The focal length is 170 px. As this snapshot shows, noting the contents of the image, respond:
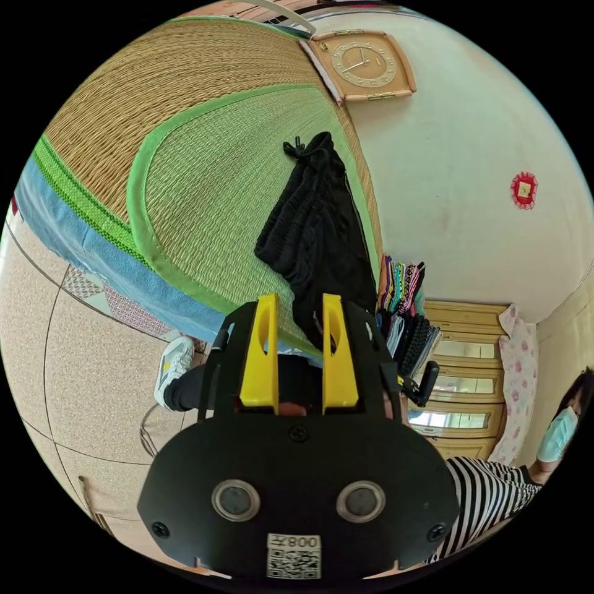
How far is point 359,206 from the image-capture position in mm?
604

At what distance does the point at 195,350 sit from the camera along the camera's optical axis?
0.638m

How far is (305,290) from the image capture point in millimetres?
212

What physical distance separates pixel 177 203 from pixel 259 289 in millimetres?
120

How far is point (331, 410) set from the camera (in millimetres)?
62

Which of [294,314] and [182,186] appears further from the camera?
[294,314]

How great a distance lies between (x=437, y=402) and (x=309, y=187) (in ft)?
6.971

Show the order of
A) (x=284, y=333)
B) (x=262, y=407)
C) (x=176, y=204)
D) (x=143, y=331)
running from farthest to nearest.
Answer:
(x=143, y=331), (x=284, y=333), (x=176, y=204), (x=262, y=407)

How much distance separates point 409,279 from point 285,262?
127.7 cm

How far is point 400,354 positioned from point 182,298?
46.11 inches

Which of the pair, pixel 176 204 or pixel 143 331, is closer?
pixel 176 204

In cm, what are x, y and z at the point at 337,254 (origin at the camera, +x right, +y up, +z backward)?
(8.1, 10.1, -35.6)

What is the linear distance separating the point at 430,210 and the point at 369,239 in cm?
57.3

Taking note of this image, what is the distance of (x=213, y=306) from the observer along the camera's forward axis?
0.486ft

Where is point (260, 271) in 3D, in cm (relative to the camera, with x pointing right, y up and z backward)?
(-4.4, 3.5, -19.4)

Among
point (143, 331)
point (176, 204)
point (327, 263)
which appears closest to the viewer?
point (176, 204)

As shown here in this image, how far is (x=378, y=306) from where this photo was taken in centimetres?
121.0

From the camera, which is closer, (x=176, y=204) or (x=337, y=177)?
(x=176, y=204)

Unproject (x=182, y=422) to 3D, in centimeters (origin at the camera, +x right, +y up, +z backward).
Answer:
(-53.9, -55.2, -58.0)

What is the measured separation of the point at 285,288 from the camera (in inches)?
9.03

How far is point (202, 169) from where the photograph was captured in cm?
11.4

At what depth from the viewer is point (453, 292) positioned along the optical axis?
4.726ft

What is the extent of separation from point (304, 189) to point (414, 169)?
942 millimetres
